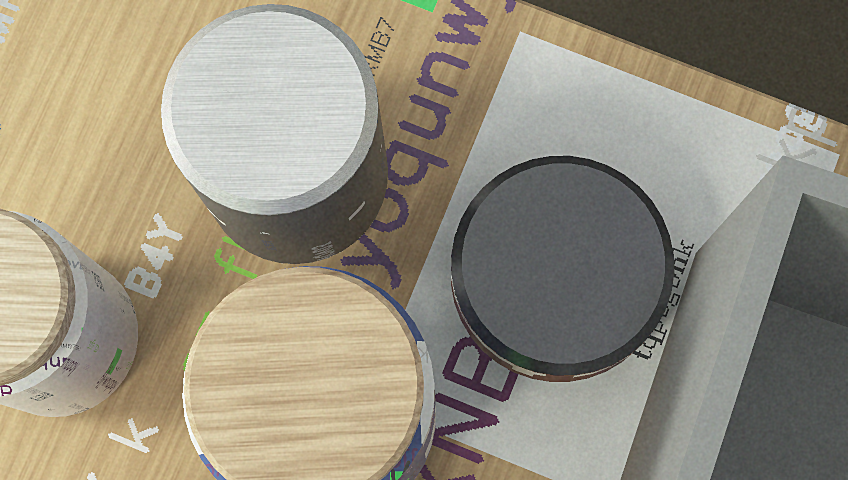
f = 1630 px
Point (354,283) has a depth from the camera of 20.0 inches.
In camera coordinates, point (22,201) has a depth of 25.9 inches.
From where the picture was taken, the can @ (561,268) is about 24.2 inches away.
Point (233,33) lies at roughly 21.9 inches from the camera.
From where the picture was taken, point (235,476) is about 19.6 inches away.
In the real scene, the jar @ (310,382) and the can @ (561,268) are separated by 5.8 inches, point to point.
